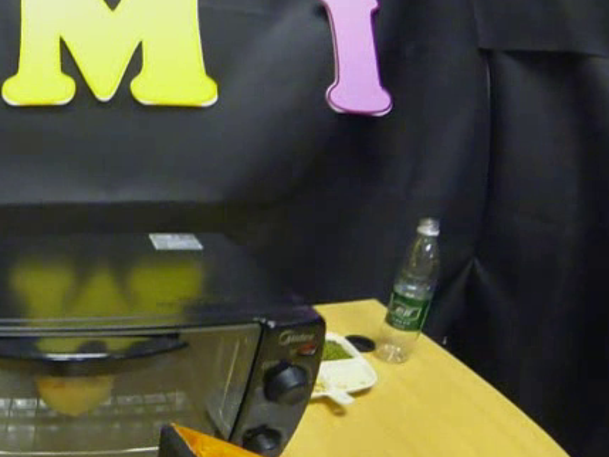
Between the surface at (418, 183) and the surface at (413, 256), which is nearer the lens?
The surface at (413, 256) is closer.
Between the surface at (365, 102) and the surface at (149, 33), which is further from where the shot was taken?
The surface at (365, 102), it's more distant.
The surface at (430, 243) from the surface at (149, 33), distance? (Unit: millimeters)
Close to 540 mm.
depth from camera for the surface at (430, 243)
(Unit: millimeters)
Estimated at 605 mm.
The surface at (413, 256) from the surface at (257, 179), distance? (Unit: millimeters)
Close to 306 mm.
